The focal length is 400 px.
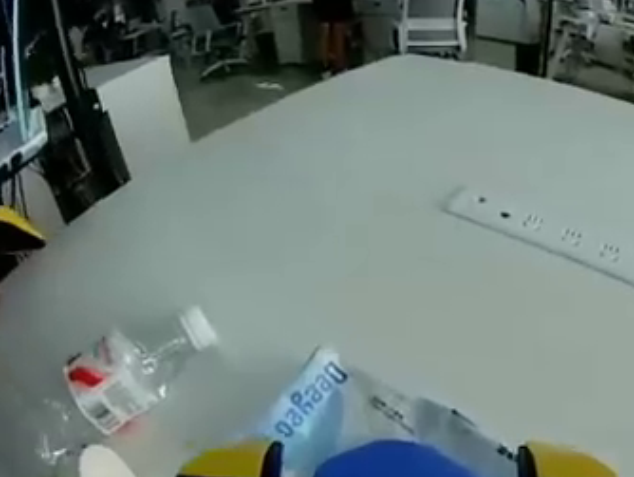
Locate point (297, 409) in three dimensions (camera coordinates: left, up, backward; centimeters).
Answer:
(1.5, -10.3, -22.9)

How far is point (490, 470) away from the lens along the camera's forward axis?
17.9 centimetres

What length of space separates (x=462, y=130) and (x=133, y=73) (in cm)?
165.8

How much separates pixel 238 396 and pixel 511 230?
11.28 inches

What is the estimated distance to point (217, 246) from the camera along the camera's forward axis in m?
0.411

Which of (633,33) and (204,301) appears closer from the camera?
(204,301)

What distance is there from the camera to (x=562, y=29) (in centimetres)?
241.3

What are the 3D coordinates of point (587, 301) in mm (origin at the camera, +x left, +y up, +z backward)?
(-219, -49, -271)

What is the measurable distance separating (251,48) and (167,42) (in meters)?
1.373

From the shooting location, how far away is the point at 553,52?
2564 mm

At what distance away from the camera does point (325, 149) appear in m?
0.551

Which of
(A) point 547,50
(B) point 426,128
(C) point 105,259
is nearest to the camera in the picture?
(C) point 105,259

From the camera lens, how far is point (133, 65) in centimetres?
177.4

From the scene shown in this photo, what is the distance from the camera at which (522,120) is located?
560 millimetres

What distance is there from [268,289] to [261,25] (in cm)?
469.9

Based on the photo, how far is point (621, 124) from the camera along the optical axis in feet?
1.769

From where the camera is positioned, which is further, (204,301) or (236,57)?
(236,57)

